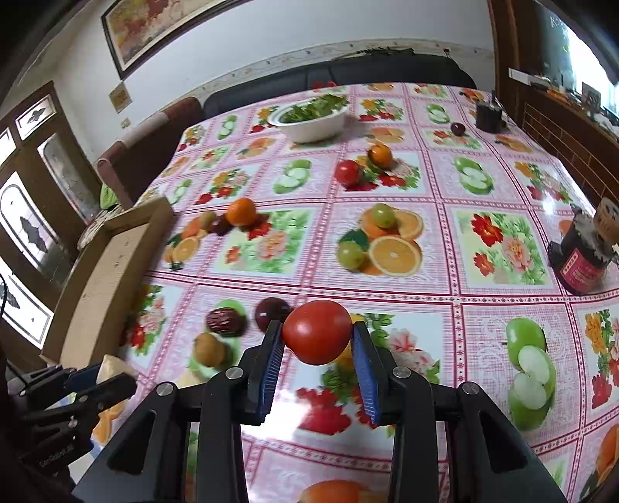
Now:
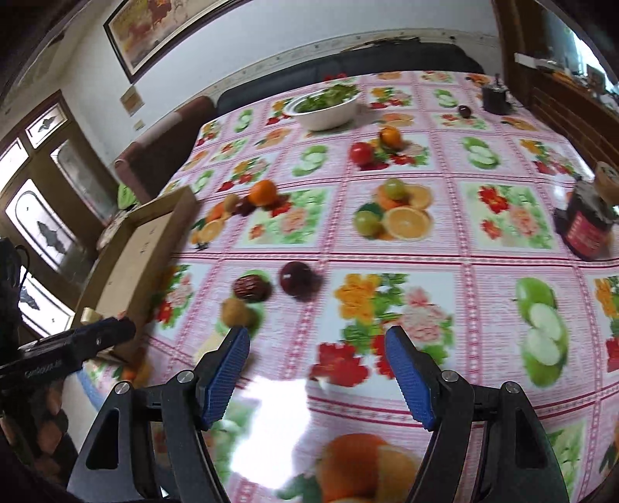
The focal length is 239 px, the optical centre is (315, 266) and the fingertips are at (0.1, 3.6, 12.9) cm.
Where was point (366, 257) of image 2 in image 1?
[348, 293]
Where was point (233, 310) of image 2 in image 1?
[206, 347]
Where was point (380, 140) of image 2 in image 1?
[368, 158]
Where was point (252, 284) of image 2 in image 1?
[226, 319]
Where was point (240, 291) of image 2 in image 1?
[214, 326]
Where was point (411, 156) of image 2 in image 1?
[400, 177]
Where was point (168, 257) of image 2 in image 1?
[141, 274]
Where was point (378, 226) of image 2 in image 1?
[363, 257]
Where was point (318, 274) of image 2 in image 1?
[297, 311]
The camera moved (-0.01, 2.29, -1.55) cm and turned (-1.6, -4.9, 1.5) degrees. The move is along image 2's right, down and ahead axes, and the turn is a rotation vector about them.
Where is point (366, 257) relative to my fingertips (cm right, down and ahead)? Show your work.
Same point in image 1: (348, 293)
Lens distortion: small
With the camera's turn undone = (348, 293) rotated by (1.6, 4.9, -1.5) degrees = (370, 285)
Disparity in y = 285 - 257 = 28 px
Pixels from centre = 285 - 266 = 19 px
Depth = (focal length * move down - pixels from centre * move ahead) / disparity = (239 * 2.29 - 19 * (-1.55)) / 28 = (547.31 - (-29.45)) / 28 = 576.76 / 28 = 20.6 cm
Right of the camera = (x - centre x) * depth / focal length = (366 - 315) * 20.6 / 239 = 4.4 cm
Down from the camera = (y - centre y) * depth / focal length = (257 - 266) * 20.6 / 239 = -0.8 cm
From the fingertips = (right, down, depth) - fingertips = (4.4, -0.8, 20.6) - (0.1, 3.6, 12.9) = (4.3, -4.4, 7.7) cm
Between the fingers? no
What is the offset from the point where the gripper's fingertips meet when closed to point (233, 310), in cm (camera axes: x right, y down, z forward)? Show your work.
Same point in image 1: (206, 347)
Lens distortion: too large to triangulate
Depth ~ 17.7 cm
Right of the camera ~ -6.4 cm
Down from the camera ~ 3.5 cm
From the fingertips = (right, down, depth) - fingertips = (-6.4, 3.5, 17.7) - (0.1, 3.6, 12.9) = (-6.5, -0.1, 4.8) cm
Between the fingers? no
